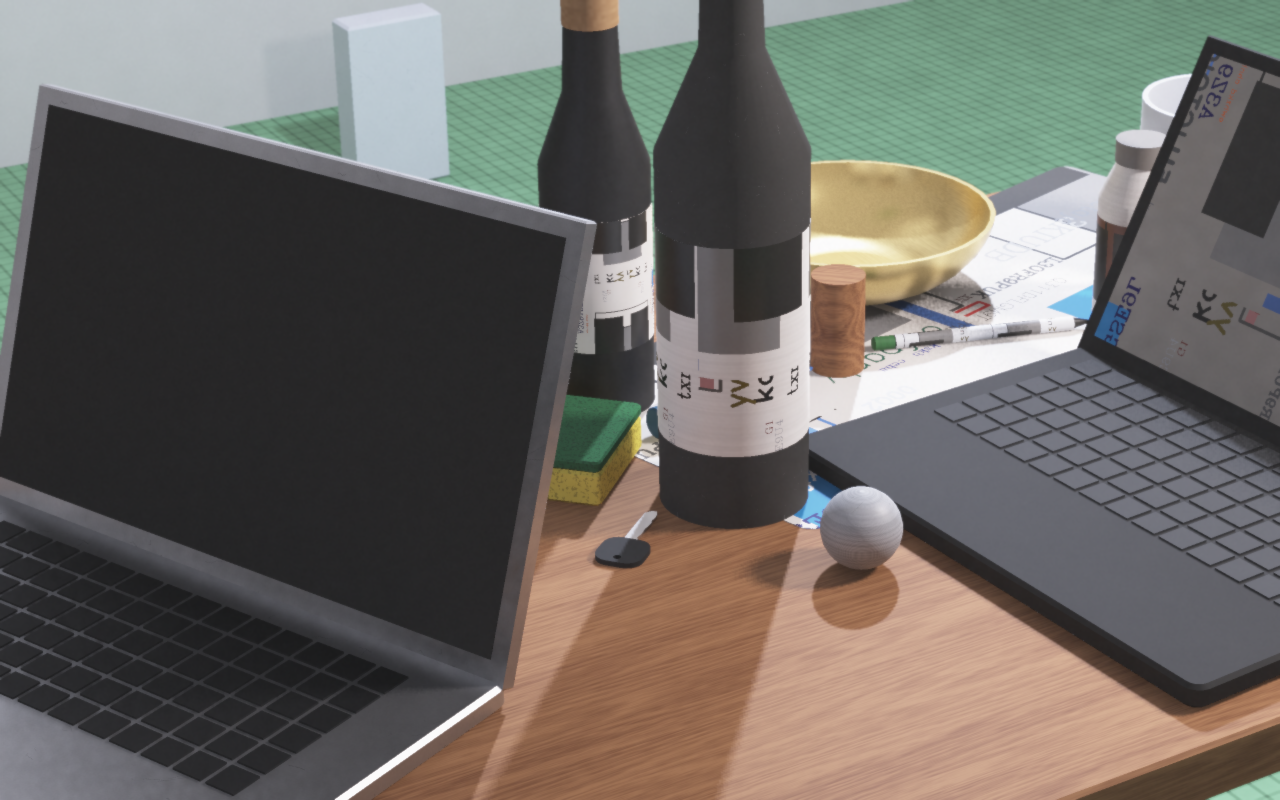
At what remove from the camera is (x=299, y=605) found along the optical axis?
48.16 inches

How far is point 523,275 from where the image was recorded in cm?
114.4

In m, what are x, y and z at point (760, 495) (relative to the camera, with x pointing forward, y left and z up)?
(1.303, -0.060, -0.047)

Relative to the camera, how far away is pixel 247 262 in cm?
123.4

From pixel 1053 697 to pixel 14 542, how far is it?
0.51 m

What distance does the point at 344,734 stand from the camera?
112.5cm

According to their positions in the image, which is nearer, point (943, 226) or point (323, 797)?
point (323, 797)

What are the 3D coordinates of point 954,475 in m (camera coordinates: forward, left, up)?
(1.330, -0.159, -0.038)

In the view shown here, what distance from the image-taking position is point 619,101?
4.479ft

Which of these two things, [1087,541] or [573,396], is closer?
[1087,541]

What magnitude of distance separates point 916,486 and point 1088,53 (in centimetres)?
304.0

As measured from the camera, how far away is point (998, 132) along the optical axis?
3.92 metres

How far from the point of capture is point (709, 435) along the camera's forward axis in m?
1.29

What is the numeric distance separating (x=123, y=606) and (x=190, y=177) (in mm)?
205

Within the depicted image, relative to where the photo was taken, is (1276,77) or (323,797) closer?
(323,797)

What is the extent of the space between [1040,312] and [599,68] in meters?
0.34

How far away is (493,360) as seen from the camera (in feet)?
3.79
